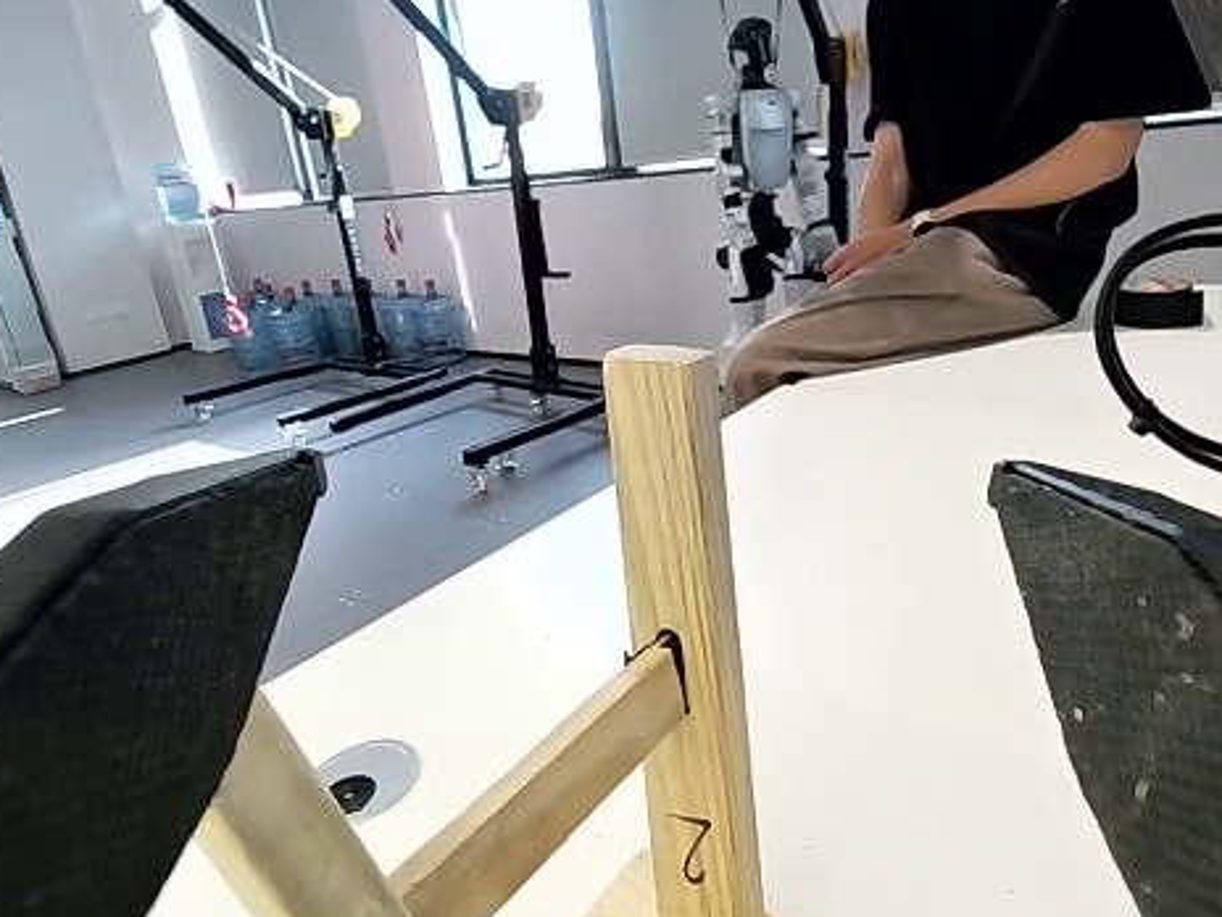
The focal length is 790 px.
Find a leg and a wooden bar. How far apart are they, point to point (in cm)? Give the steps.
Leg: at (936, 299), depth: about 102.1 cm
Wooden bar: at (709, 741), depth: about 23.4 cm
Offset in the image plane: about 40.3 cm
Depth offset = 102.1 - 23.4 = 78.7 cm
Straight-line distance = sqrt(offset in the image plane^2 + depth offset^2) = sqrt(40.3^2 + 78.7^2) = 88.4 cm
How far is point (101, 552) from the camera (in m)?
0.062
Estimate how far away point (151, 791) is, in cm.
6.7
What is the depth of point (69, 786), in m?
0.058
